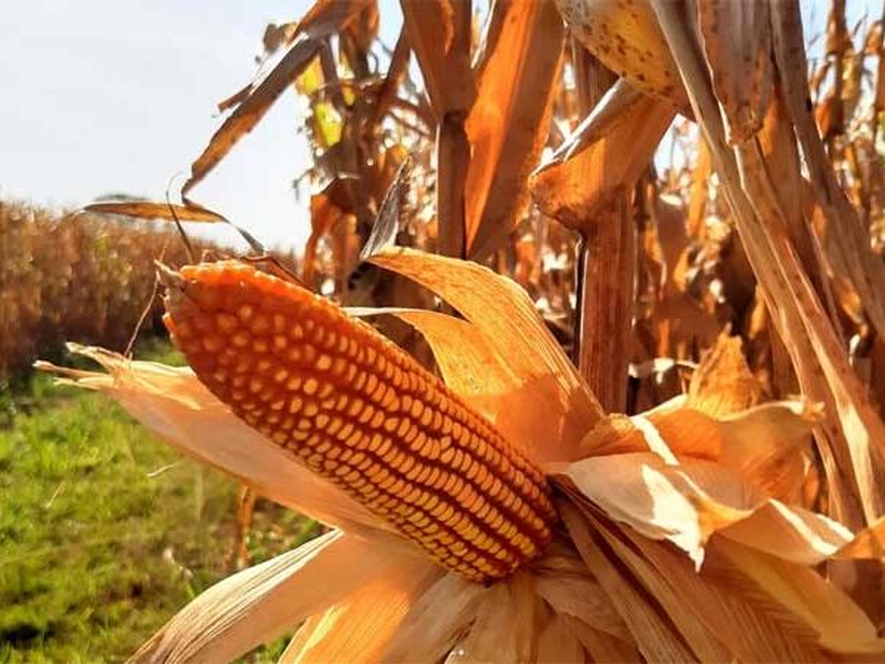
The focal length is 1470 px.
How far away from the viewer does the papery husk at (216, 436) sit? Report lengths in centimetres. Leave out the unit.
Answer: 61.9
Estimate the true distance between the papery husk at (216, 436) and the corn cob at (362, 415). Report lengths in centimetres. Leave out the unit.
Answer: 10.7
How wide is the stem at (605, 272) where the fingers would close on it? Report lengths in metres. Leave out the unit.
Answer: 0.025
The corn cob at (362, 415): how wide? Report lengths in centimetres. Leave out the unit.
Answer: 5.4
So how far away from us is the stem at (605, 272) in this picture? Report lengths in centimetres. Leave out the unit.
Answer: 65.1
